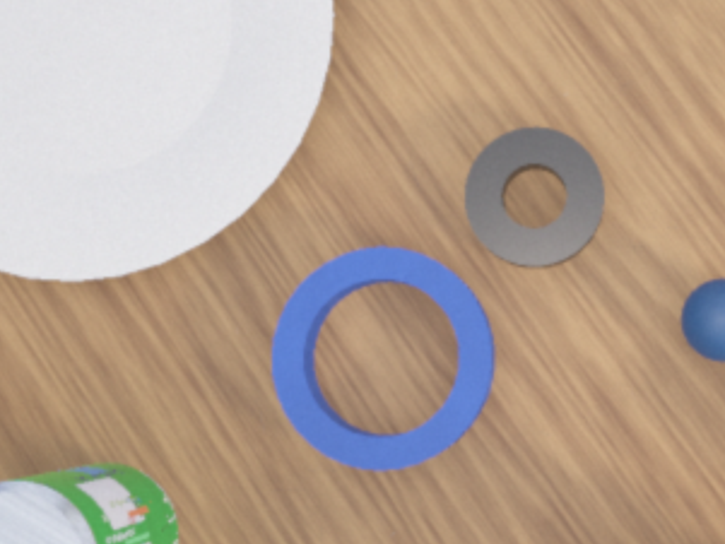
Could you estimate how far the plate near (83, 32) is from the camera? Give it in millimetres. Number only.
667
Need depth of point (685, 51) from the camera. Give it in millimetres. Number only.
613
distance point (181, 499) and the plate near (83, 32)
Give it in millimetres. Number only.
247
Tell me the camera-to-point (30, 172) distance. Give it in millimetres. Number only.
665
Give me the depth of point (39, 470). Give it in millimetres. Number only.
656
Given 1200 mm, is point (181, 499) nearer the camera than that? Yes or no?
Yes
